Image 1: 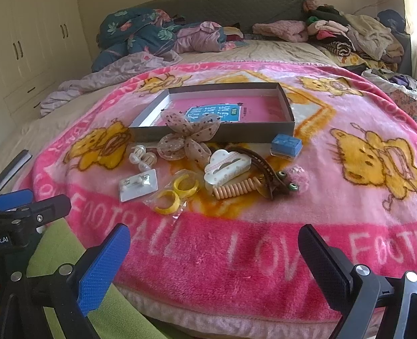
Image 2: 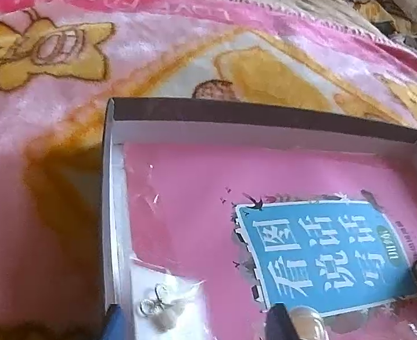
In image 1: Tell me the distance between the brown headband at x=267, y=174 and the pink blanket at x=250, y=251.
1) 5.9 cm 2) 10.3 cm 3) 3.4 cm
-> 2
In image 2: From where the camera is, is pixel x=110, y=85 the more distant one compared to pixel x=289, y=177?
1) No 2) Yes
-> 2
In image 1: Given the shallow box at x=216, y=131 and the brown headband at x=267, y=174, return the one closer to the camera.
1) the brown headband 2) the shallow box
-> 1
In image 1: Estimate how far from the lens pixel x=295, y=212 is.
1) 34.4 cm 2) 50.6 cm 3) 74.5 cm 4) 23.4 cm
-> 4
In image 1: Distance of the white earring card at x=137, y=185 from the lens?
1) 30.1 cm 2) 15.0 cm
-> 1
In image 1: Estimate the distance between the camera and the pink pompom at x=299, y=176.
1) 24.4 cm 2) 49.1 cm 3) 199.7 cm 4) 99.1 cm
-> 1
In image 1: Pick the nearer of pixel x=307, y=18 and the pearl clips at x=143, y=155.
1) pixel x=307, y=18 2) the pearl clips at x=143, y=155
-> 2
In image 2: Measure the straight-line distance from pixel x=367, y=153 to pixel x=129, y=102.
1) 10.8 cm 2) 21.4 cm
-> 2
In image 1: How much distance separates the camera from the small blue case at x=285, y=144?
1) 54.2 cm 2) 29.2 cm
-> 2
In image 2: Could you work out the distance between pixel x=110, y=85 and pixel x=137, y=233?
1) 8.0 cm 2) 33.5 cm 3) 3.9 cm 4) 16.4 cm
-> 4
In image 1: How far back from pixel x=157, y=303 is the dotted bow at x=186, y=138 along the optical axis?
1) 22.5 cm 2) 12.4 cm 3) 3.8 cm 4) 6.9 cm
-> 2
